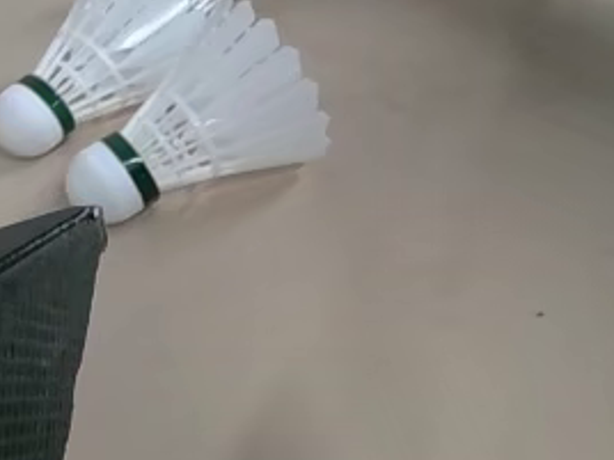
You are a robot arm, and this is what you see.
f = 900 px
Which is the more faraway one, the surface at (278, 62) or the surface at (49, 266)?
The surface at (278, 62)
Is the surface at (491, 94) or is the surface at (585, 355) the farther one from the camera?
The surface at (491, 94)
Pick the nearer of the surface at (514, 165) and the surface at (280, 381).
The surface at (280, 381)
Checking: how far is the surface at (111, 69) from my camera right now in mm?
Roughly 312 mm
